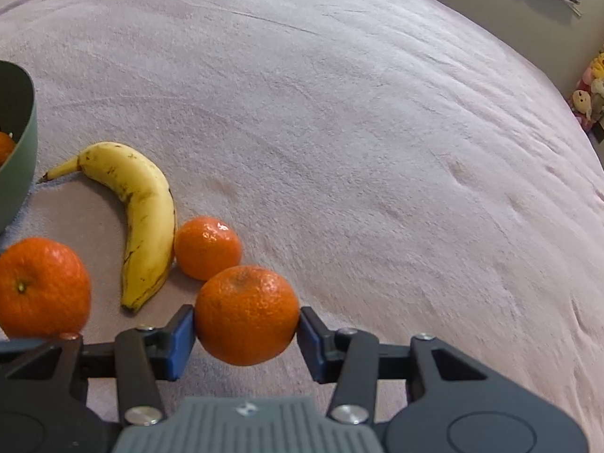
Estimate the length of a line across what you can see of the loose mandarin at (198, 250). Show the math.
Actual size ≈ 4.5 cm
Edge pixels: (177, 263), (234, 230)
Size in pixels = √((234 - 177)² + (263 - 230)²) = 66 px
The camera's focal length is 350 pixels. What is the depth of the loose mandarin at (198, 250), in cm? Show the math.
Depth = focal length · actual size / size in pixels = 350 · 4.5 / 66 = 23.9 cm
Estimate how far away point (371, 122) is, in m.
0.397
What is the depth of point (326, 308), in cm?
25.5
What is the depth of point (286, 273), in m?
0.266
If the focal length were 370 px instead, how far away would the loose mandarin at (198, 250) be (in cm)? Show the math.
Depth = focal length · actual size / size in pixels = 370 · 4.5 / 66 = 25.2 cm
